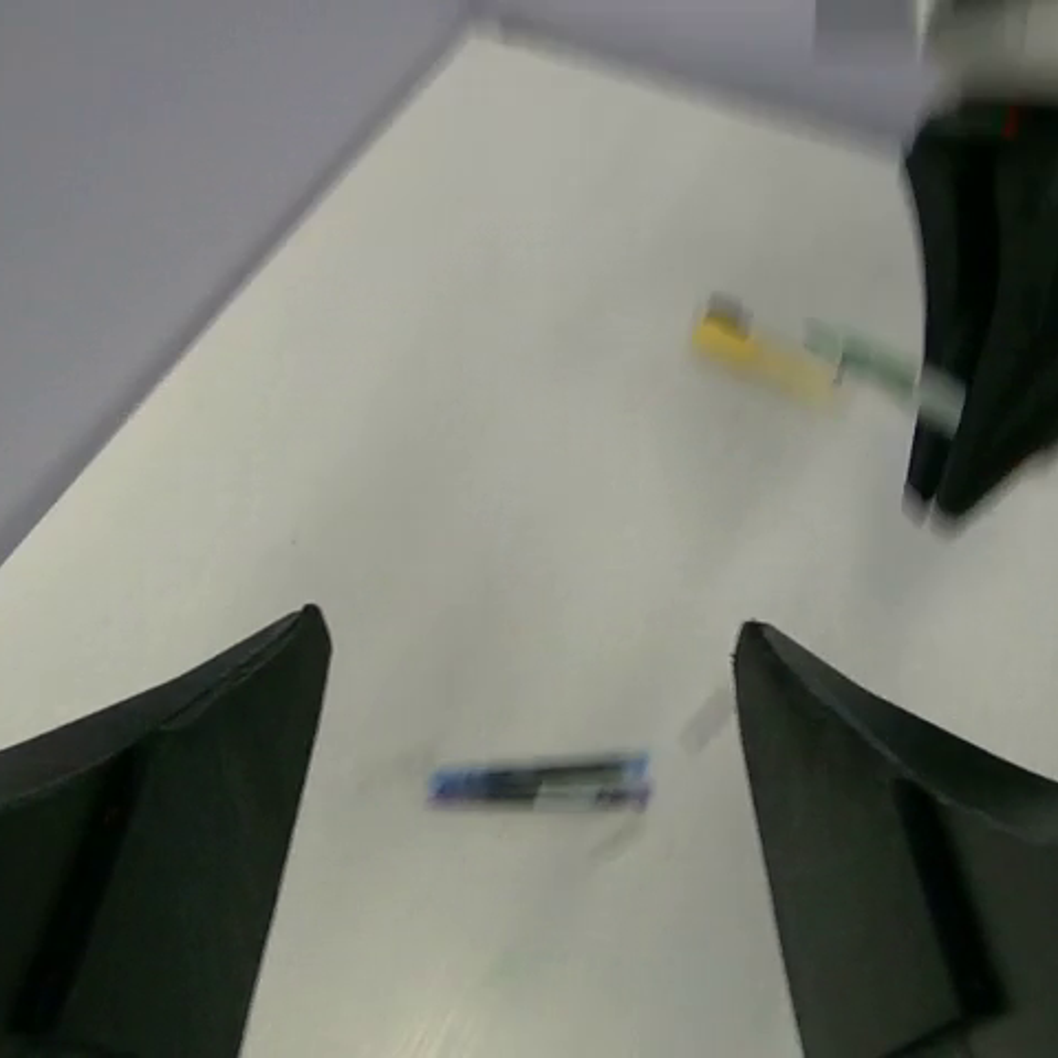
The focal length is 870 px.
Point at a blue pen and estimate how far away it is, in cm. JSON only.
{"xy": [538, 781], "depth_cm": 45.2}
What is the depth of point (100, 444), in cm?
55.6
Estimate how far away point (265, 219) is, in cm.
62.7
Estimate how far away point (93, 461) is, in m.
0.548
